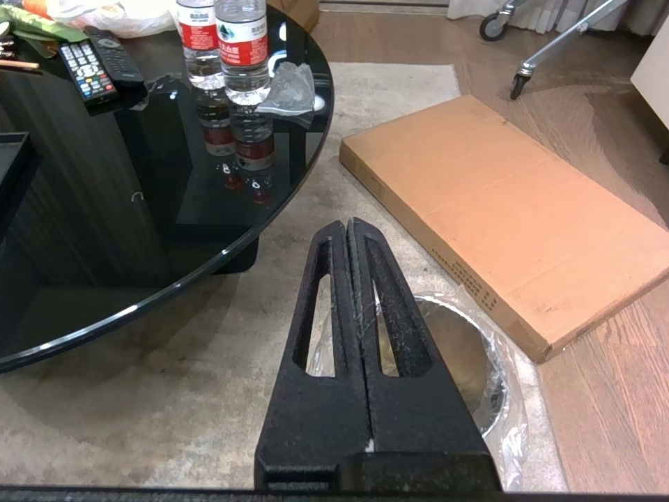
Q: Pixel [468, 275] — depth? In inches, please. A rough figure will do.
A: 37 in
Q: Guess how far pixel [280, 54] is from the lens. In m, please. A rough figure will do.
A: 0.70 m
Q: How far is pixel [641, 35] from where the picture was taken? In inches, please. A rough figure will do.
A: 69 in
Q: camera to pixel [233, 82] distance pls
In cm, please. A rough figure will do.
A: 60 cm
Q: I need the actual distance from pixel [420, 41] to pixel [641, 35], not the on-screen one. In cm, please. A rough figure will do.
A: 85 cm
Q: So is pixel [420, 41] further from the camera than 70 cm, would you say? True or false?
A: true
